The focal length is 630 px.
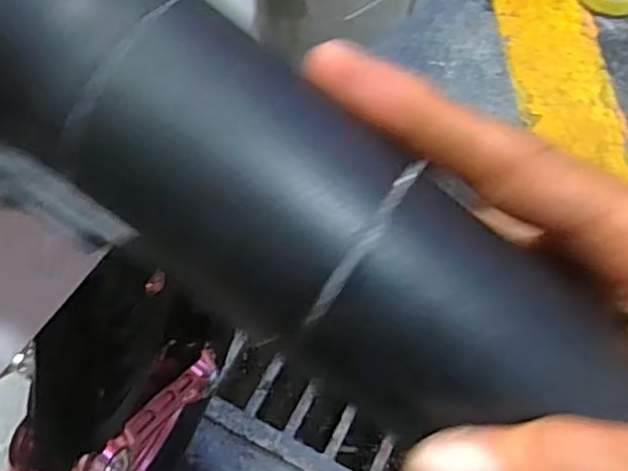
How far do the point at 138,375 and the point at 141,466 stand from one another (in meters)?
0.26

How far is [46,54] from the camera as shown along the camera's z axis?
0.11 metres

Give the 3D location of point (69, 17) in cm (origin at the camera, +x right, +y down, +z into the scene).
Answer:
(-4.4, -3.9, 11.3)

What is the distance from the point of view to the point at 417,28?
103.1 centimetres

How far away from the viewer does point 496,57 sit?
3.337 ft

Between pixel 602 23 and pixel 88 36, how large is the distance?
1.12 metres

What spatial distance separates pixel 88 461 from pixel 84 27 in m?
0.31

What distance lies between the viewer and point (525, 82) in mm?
993

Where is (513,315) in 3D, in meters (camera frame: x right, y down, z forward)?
(0.047, 0.019, 0.151)

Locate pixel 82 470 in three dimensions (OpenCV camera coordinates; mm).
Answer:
(-132, 134, 351)

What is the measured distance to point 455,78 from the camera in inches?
38.88

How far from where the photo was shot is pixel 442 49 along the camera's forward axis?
3.329 feet

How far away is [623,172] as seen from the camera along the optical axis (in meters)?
0.90

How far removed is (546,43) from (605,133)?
19.3 centimetres

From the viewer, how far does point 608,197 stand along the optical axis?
144mm

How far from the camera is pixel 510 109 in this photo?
95.7 centimetres
